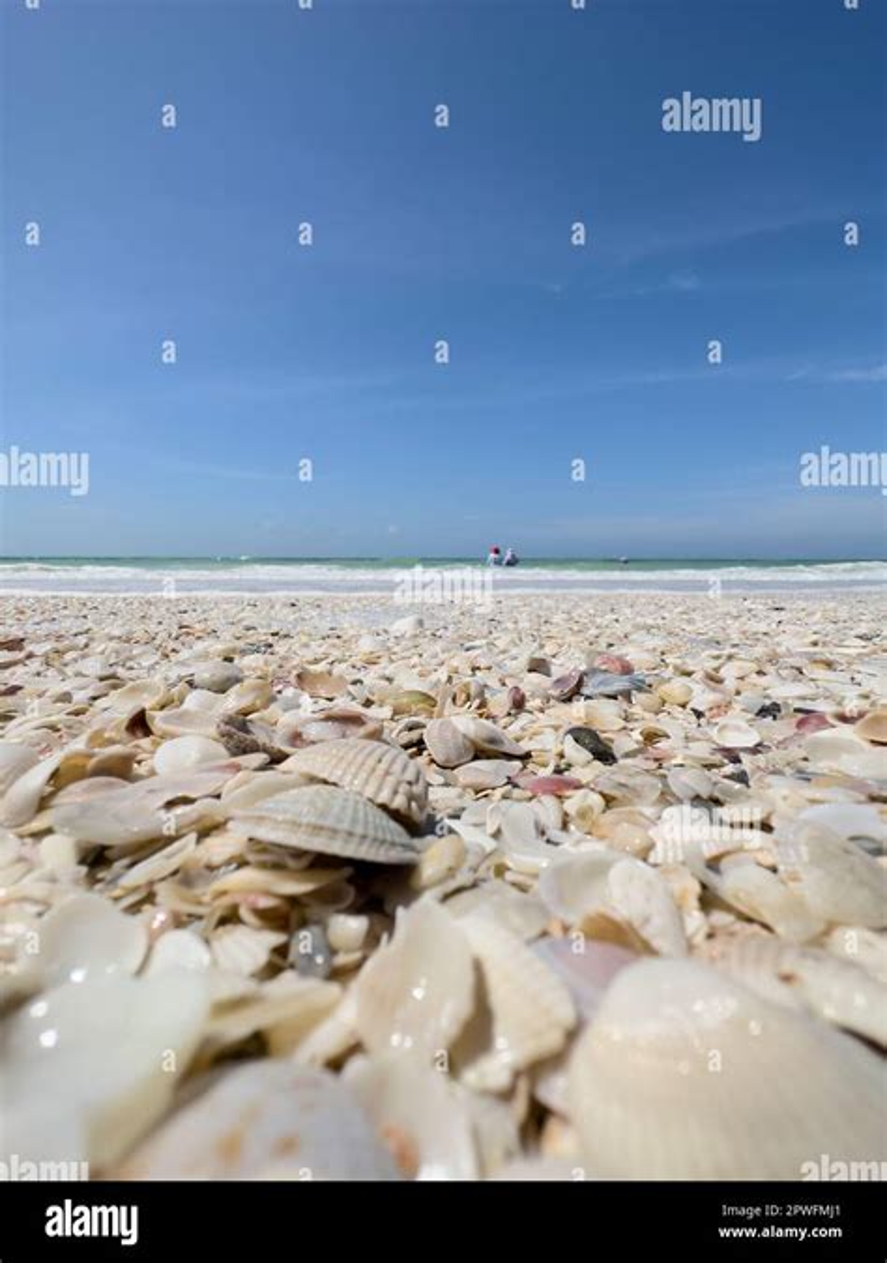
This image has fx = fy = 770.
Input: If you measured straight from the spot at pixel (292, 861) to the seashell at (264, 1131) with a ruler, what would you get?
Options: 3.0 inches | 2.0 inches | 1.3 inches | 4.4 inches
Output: 2.0 inches
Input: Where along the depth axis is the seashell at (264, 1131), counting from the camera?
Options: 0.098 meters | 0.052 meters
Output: 0.098 meters
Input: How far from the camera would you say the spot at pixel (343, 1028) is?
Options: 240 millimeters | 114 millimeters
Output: 114 millimeters
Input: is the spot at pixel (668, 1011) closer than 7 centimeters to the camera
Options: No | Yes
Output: No
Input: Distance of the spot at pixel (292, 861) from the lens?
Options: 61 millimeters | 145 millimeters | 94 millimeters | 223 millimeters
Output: 145 millimeters
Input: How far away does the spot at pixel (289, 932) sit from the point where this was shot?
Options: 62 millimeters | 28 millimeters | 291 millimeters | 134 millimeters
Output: 134 millimeters
